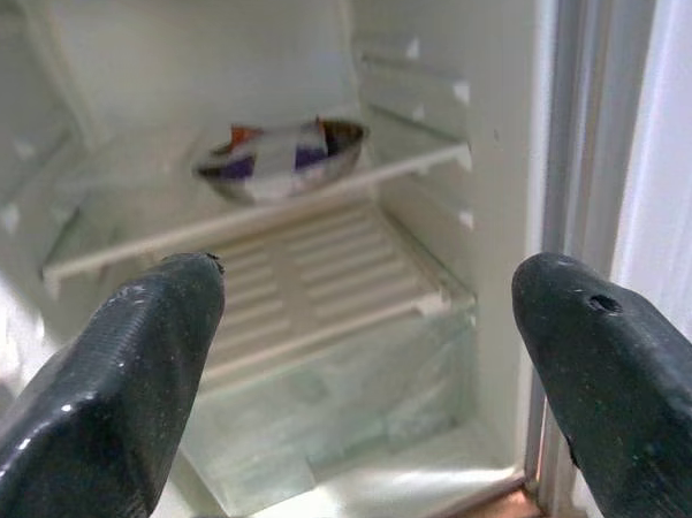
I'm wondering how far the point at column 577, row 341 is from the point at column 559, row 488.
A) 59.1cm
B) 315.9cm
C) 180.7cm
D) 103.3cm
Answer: A) 59.1cm
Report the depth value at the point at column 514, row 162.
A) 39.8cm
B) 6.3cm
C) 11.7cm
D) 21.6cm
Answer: A) 39.8cm
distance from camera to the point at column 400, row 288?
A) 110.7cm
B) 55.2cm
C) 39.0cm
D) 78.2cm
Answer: B) 55.2cm
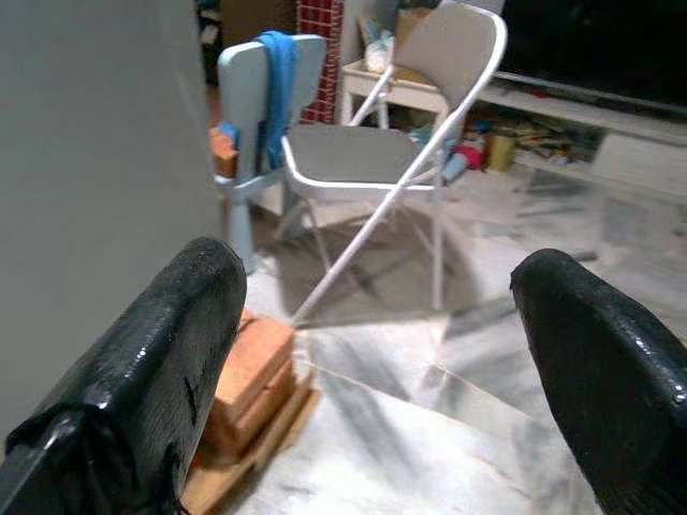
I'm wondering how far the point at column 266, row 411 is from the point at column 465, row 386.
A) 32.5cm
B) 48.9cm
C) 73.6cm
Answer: B) 48.9cm
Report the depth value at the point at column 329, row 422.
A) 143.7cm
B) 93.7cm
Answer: B) 93.7cm
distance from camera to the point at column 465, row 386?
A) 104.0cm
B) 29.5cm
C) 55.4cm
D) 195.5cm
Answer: A) 104.0cm
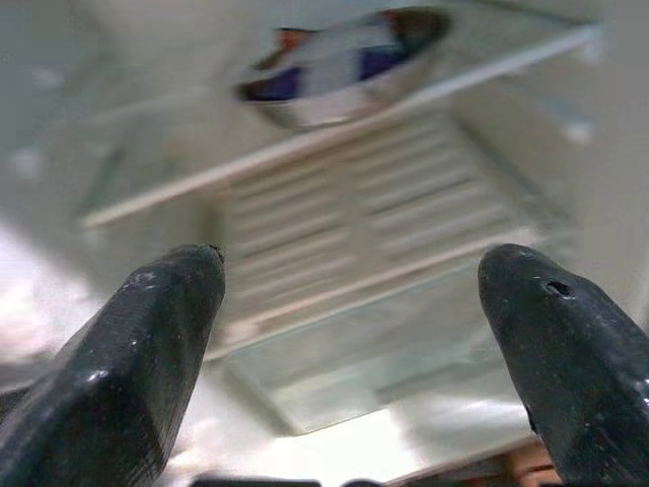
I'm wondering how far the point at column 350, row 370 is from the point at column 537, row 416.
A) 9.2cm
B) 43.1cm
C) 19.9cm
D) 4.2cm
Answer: B) 43.1cm
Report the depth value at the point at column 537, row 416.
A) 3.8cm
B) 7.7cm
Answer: B) 7.7cm
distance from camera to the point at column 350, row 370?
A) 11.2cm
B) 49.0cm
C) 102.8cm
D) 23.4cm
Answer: B) 49.0cm
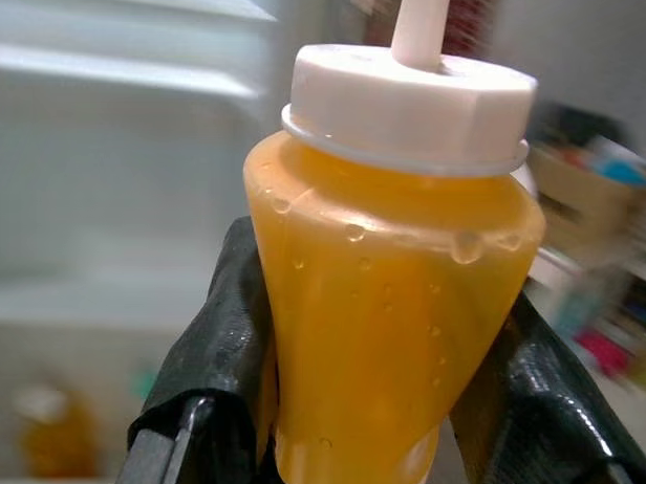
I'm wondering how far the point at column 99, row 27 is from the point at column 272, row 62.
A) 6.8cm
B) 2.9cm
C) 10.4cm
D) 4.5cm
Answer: C) 10.4cm
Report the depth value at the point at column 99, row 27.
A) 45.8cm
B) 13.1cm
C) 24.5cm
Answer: C) 24.5cm
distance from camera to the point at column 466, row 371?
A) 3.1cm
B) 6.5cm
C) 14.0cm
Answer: B) 6.5cm
